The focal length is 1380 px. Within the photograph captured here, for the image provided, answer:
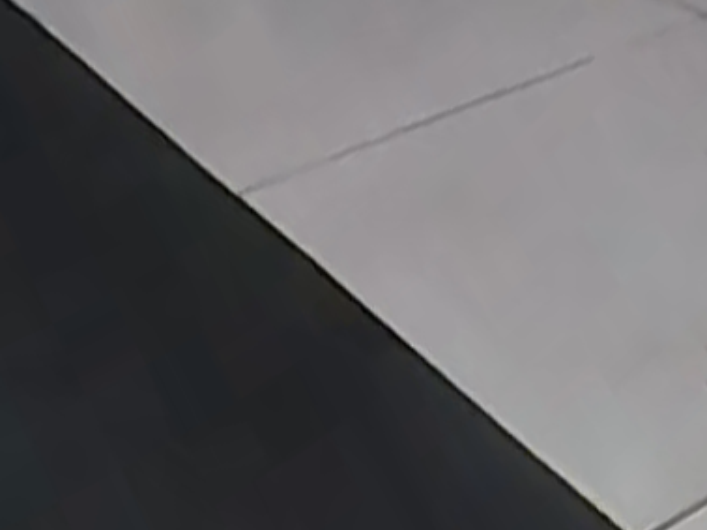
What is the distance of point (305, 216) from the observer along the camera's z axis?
92.5 centimetres

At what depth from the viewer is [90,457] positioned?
0.787m

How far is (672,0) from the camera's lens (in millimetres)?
1069

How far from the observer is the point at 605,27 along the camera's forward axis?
3.402 feet

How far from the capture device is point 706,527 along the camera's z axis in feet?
1.936

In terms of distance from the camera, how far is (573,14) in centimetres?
105.4

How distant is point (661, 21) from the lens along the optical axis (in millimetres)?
1048

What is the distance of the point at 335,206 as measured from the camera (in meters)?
0.946
